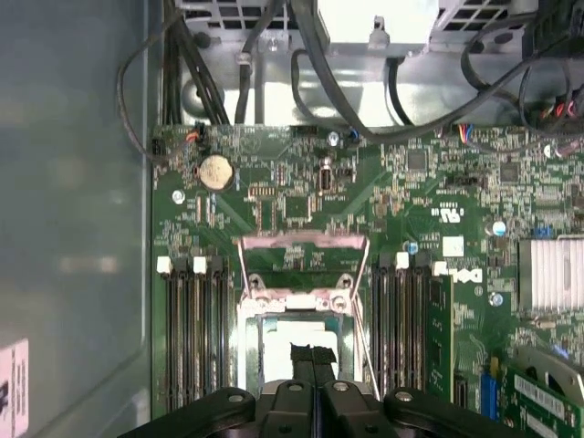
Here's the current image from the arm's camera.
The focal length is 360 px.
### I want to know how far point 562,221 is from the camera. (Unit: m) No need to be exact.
Point 562,221 sits 0.23 m from the camera.

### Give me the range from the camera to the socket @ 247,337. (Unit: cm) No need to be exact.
The socket @ 247,337 is at a depth of 22 cm.

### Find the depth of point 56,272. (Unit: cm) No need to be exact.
From the lens, point 56,272 is about 13 cm away.

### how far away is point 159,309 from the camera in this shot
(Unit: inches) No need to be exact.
The z-distance from the camera to point 159,309 is 9 in.

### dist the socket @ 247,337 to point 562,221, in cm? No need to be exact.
The straight-line distance between the socket @ 247,337 and point 562,221 is 21 cm.

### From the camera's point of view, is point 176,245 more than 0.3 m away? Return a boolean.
false

